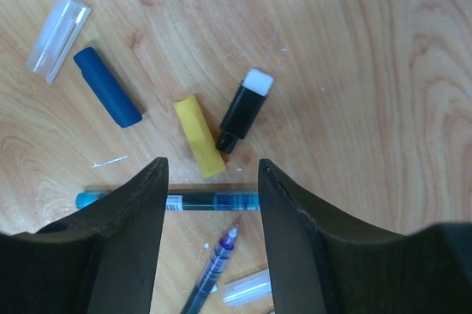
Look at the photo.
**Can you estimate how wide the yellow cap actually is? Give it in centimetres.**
Approx. 1 cm.

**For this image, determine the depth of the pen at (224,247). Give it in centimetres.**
Approx. 18 cm.

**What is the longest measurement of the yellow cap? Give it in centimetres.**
Approx. 4 cm.

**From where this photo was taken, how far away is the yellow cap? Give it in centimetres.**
Approx. 16 cm.

